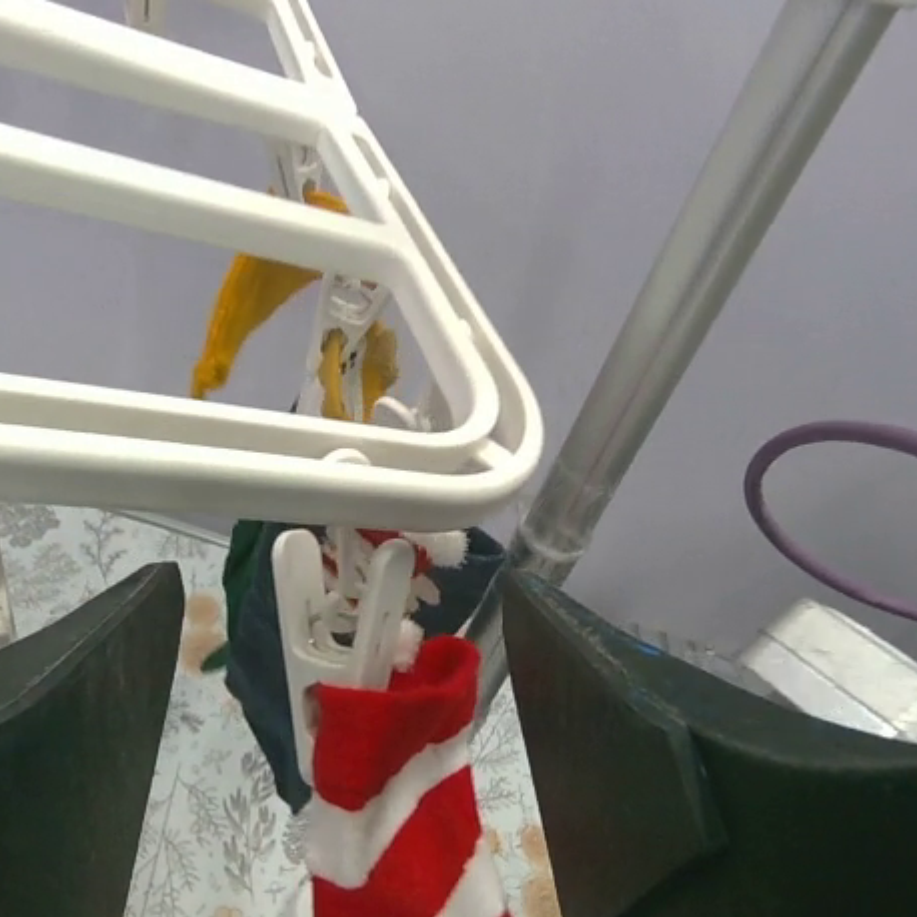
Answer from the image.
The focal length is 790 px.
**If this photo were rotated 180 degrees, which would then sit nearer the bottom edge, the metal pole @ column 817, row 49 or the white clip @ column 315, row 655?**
the metal pole

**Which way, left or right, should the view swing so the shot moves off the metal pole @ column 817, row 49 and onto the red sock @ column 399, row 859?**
left

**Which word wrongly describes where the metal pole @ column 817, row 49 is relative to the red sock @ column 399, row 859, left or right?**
left

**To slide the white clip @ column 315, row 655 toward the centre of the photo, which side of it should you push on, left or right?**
left

